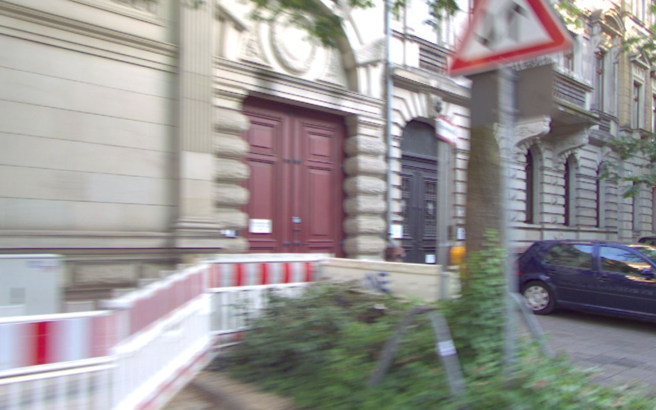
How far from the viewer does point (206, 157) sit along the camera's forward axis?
28.0ft

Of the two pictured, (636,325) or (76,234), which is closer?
(76,234)

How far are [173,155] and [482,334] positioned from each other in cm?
533

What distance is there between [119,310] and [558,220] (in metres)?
16.5

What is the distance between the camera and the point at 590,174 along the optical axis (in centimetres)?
1905

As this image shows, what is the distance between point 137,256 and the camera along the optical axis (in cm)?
784

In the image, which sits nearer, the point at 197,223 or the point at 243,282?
the point at 243,282

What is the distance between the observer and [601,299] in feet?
31.8

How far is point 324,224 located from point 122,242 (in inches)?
178

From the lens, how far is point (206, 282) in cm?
529

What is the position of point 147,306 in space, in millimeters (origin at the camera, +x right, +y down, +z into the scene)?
(-1302, 699, 3795)

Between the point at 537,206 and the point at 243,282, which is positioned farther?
the point at 537,206

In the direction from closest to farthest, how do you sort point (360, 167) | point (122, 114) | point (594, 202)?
point (122, 114) < point (360, 167) < point (594, 202)

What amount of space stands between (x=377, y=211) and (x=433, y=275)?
19.3ft

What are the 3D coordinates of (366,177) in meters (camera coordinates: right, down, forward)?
(0.76, -0.53, 11.28)

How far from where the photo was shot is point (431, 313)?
478cm

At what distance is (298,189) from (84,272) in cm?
454

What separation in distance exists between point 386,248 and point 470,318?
9.68 ft

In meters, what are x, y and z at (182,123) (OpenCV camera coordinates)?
(-2.27, -1.22, 8.36)

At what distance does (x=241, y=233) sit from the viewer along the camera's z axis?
31.4 feet

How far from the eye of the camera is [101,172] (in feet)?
24.8

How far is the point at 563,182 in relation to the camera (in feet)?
58.4

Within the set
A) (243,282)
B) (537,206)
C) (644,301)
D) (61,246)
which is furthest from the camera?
(537,206)
